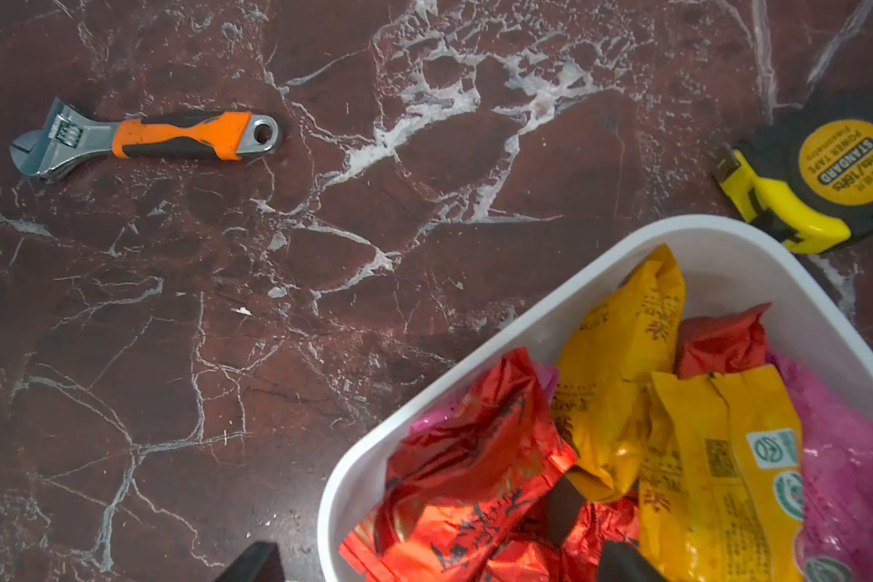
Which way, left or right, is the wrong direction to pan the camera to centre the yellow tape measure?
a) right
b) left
b
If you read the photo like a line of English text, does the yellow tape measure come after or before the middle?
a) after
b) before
a
